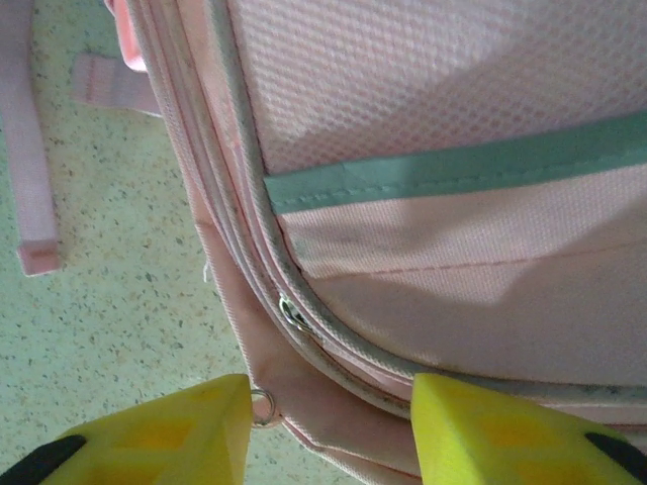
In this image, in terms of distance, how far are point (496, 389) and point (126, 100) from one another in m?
0.21

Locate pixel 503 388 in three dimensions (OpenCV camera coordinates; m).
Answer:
(0.042, 0.034, 0.093)

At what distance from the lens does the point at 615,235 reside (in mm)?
72

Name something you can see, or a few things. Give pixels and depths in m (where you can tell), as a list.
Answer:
- loose pink strap [29,152]: 0.219 m
- speckled table [102,303]: 0.213 m
- small ring [264,408]
- metal zip slider [294,313]: 0.102 m

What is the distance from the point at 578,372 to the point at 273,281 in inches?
2.89

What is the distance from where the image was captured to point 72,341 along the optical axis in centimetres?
22.0

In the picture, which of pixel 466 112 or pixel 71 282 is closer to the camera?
pixel 466 112

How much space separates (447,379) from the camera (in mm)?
84

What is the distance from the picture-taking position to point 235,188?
9.9cm

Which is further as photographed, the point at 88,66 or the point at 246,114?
the point at 88,66

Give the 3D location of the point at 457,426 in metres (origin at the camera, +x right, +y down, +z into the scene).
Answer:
(0.022, 0.030, 0.066)

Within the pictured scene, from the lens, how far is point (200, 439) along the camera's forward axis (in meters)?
0.06

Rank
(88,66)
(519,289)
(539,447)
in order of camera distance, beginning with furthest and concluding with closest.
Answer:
(88,66) > (519,289) > (539,447)

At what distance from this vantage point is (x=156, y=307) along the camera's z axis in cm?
20.5

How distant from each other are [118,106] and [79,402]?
165 millimetres

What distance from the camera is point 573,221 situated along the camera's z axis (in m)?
0.07

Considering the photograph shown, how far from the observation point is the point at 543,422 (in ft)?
0.22

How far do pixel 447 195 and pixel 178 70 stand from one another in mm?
70
